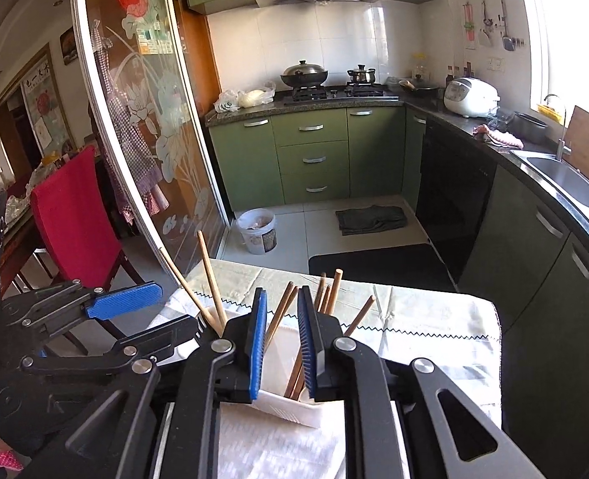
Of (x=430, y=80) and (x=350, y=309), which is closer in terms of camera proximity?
(x=350, y=309)

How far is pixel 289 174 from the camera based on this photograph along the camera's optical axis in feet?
5.499

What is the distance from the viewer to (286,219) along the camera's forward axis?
6.075ft

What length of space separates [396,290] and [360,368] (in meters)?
0.382

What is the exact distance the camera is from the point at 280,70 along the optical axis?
1657 mm

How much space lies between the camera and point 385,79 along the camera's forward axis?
1689mm

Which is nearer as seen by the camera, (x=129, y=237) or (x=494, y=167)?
(x=494, y=167)

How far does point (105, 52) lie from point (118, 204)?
30.44 inches

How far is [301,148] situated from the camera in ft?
5.098

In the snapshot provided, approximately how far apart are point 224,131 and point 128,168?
0.855m

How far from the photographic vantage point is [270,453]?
0.234m

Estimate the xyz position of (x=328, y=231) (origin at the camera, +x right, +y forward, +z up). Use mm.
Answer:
(225, 1704, 51)

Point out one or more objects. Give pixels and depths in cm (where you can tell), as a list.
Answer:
- glass sliding door (147,126)
- chopstick (280,315)
- holder (292,411)
- red chair (72,218): 70.3 cm

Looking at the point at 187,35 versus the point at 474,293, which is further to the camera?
the point at 187,35

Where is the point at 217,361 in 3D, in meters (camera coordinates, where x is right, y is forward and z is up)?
(-0.023, 0.070, -0.038)

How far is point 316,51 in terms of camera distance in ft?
5.129

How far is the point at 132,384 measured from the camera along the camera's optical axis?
5.3 cm

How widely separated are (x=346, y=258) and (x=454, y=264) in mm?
618
